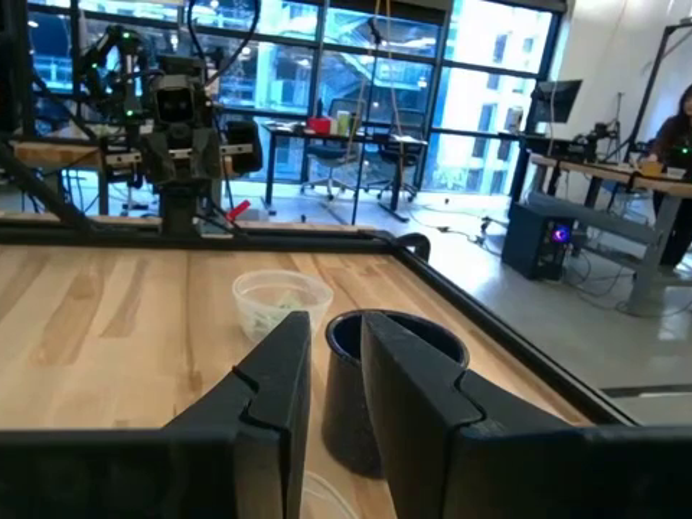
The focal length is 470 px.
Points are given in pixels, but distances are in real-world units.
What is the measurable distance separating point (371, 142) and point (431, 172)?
0.882 metres

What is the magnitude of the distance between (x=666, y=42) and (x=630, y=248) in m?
1.812

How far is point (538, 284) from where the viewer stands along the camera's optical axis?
3383mm

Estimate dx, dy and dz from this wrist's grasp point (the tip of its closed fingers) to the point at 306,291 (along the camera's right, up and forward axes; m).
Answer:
(-0.046, -0.019, 0.421)

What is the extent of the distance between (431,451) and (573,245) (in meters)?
4.000

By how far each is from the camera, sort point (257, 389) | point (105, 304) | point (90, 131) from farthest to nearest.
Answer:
1. point (90, 131)
2. point (105, 304)
3. point (257, 389)

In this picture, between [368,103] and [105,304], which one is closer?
[105,304]

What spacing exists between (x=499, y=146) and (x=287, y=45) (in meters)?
2.368

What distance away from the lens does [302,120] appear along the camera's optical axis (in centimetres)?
437.5

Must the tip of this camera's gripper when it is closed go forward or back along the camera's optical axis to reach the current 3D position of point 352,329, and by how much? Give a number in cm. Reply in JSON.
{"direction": "forward", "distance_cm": 25.5}

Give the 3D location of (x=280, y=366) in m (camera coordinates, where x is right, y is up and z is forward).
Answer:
(-0.011, -0.017, 0.076)

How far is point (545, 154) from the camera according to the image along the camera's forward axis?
3.693m

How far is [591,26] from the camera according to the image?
4.347 m

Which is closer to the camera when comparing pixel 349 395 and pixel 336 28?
pixel 349 395

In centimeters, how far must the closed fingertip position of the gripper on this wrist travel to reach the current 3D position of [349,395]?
22.2

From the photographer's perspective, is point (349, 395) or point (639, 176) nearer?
point (349, 395)

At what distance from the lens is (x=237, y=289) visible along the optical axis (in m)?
0.477

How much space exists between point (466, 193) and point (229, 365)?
4870 mm

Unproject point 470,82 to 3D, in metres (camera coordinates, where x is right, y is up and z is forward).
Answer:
(1.215, 1.740, 4.733)

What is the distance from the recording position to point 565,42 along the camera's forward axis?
177.38 inches

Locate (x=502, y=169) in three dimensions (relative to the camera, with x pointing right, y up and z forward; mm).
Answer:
(1615, 940, 5051)

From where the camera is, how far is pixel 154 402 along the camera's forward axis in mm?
365

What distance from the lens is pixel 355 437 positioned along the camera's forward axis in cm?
32.4

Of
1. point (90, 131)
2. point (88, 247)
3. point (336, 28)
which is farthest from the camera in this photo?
point (336, 28)

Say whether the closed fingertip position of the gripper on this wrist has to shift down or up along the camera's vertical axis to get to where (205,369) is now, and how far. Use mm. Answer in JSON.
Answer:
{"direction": "down", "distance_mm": 83}

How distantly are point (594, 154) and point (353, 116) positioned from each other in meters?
1.941

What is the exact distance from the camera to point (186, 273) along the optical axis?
629mm
